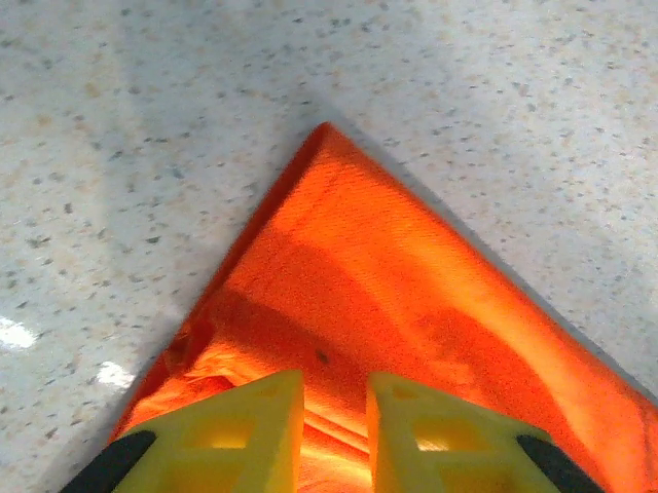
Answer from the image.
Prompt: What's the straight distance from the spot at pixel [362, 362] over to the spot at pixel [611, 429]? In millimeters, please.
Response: 210 mm

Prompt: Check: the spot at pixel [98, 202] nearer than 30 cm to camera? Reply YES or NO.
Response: YES

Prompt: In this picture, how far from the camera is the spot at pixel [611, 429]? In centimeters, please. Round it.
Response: 27 cm

